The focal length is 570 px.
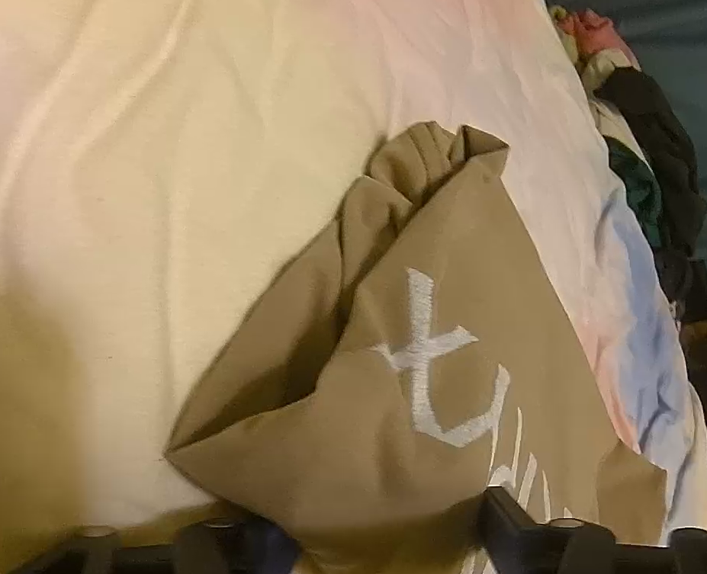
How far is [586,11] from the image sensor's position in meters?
1.141

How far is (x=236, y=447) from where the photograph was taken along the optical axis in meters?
0.120

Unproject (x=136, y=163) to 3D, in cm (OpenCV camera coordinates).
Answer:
(-5.7, -3.4, 14.1)

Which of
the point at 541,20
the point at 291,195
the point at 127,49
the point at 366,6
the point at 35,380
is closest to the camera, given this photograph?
the point at 35,380

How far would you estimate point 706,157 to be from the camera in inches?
52.85

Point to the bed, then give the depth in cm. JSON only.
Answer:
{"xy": [49, 98], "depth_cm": 12.2}

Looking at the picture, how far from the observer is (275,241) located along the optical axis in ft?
0.569

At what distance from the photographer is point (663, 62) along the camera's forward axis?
49.62 inches

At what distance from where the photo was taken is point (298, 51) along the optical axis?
0.201 metres

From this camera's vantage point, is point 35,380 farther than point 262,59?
No

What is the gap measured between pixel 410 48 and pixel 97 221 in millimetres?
195

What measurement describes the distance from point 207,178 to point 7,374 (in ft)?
0.259

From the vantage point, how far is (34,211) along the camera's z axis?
0.386 feet

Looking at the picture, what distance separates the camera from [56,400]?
0.374 ft

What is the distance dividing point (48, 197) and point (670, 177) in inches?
48.78

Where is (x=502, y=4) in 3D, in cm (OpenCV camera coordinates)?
(11.4, -23.1, 41.0)

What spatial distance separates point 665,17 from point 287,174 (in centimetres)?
145.9
